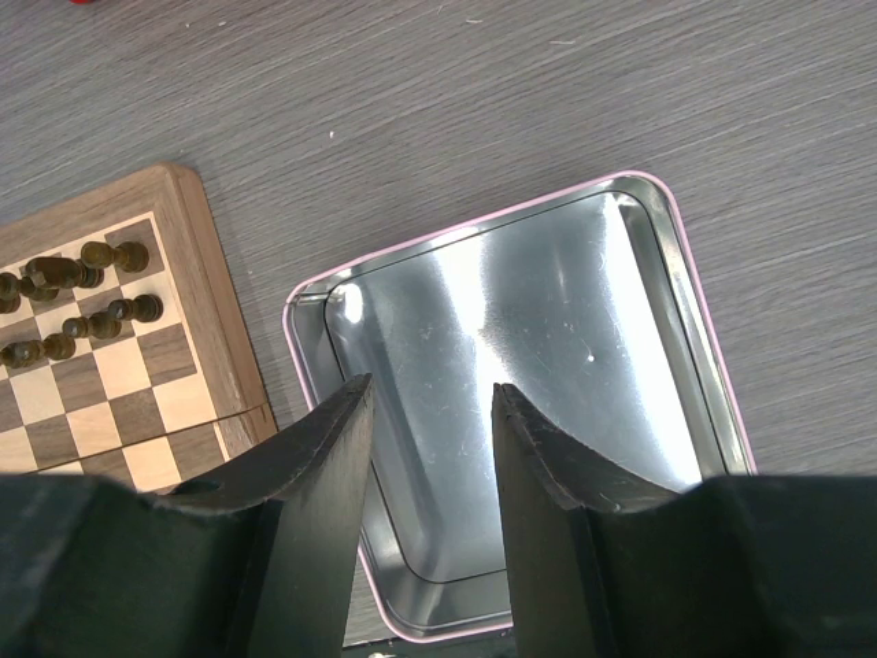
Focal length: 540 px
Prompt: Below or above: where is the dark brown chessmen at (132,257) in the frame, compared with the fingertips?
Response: Above

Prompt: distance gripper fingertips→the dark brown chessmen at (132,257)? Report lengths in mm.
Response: 224 millimetres

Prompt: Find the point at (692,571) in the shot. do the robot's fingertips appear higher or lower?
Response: Higher

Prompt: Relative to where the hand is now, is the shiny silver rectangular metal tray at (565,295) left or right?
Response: Right

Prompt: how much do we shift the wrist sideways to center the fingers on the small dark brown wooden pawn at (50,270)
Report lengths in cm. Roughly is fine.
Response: Left: 20 centimetres

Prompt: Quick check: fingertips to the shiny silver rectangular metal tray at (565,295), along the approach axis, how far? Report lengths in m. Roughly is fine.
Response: 0.11 metres

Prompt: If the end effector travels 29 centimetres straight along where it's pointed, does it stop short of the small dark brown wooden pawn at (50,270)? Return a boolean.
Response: False

